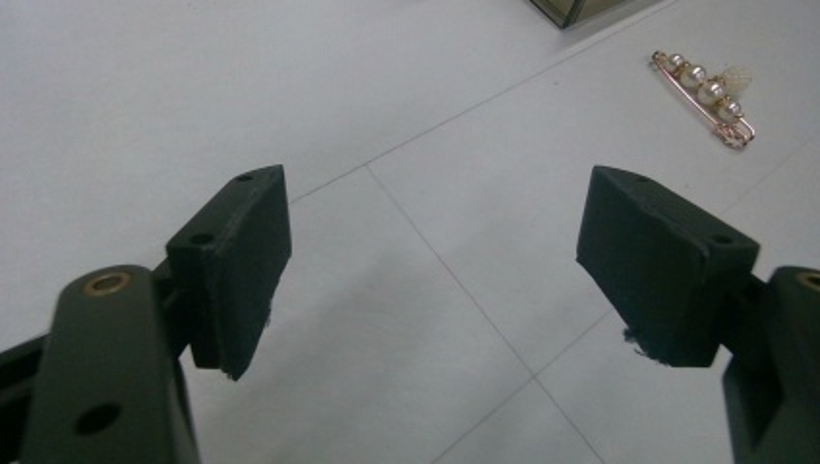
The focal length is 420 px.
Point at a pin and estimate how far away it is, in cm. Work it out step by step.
Position in the image: (710, 91)
Edges: (693, 105), (734, 68)
Size in pixels = sqrt((734 - 693)^2 + (105 - 68)^2) = 55 px
True size ≈ 2.3 cm
Distance = focal length * true size / size in pixels = 420 * 2.3 / 55 = 17.6 cm
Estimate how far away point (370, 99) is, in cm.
17.2
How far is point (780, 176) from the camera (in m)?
0.17
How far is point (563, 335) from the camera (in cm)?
13.3
